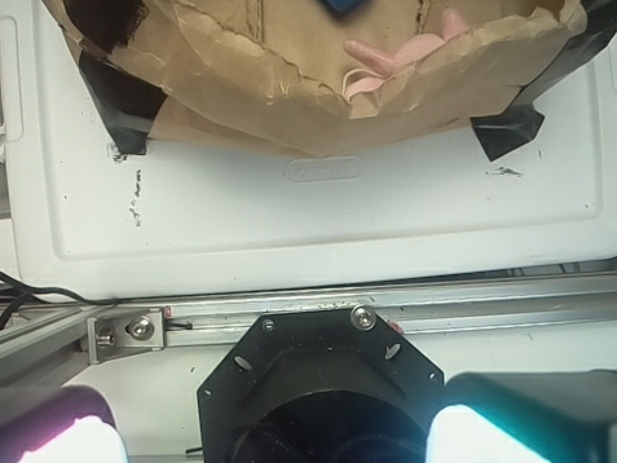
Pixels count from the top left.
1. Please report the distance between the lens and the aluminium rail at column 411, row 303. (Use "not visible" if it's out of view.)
28.8 centimeters.
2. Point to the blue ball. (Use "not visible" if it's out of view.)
not visible
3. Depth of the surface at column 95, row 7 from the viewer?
15.2 centimeters.
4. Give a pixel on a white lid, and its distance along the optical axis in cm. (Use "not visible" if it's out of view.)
column 320, row 206, 28.6 centimeters
